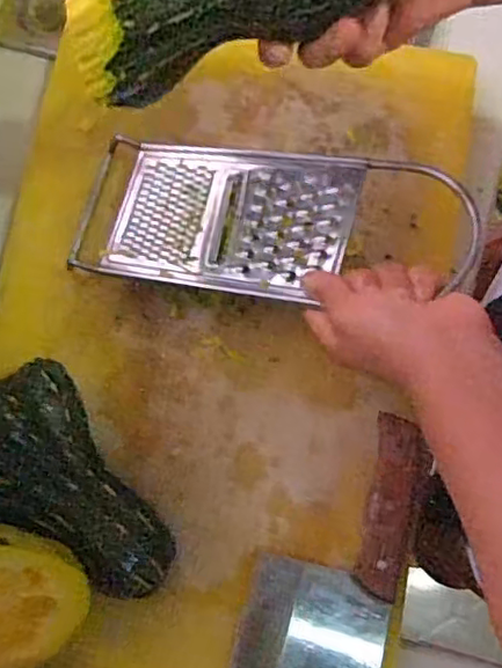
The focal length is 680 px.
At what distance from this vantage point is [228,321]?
51.9 cm

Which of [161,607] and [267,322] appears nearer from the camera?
[161,607]

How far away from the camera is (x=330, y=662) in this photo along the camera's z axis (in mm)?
454

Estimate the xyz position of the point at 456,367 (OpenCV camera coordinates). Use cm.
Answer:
(10.9, 1.9, 36.7)

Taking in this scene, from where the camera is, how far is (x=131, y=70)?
400 millimetres

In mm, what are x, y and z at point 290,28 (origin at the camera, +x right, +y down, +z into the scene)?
(21, -170, 397)

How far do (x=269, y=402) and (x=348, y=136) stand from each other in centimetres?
22.1

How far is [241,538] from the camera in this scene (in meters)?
0.468

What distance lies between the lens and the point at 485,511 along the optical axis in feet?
1.166

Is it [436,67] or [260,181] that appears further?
[436,67]

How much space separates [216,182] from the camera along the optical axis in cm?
50.5

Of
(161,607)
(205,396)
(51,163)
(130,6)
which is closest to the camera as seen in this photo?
(130,6)

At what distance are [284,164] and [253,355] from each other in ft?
0.453

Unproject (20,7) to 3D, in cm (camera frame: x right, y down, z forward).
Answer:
(-20.4, -28.6, 61.4)

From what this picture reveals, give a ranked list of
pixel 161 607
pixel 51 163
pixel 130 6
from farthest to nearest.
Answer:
pixel 51 163 > pixel 161 607 > pixel 130 6

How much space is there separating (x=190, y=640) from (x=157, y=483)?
112 millimetres

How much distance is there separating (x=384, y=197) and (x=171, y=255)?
0.177 metres

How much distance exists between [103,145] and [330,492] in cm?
32.4

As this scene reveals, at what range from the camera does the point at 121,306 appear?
52.4cm

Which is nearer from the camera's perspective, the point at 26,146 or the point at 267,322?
the point at 267,322

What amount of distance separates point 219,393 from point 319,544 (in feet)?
0.430

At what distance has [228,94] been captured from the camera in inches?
22.41

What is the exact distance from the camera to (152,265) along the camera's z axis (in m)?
0.495
